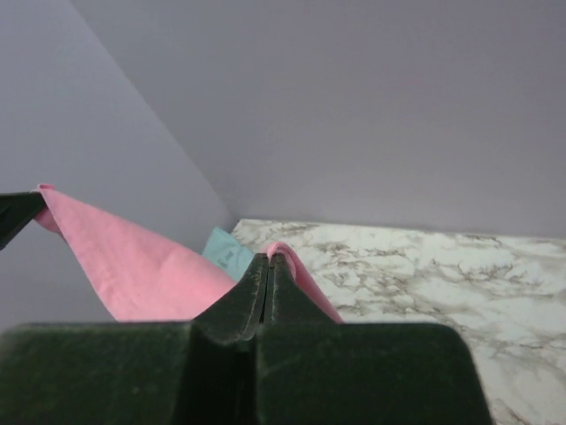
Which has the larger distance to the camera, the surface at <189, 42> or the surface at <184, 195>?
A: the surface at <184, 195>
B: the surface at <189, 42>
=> A: the surface at <184, 195>
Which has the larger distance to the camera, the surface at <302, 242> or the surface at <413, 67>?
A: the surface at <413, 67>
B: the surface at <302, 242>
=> B: the surface at <302, 242>
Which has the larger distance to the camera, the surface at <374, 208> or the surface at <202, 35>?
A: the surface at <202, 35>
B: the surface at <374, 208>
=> B: the surface at <374, 208>
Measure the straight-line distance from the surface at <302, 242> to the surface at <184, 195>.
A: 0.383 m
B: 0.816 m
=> A: 0.383 m
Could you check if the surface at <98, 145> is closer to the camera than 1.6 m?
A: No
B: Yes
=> B: Yes
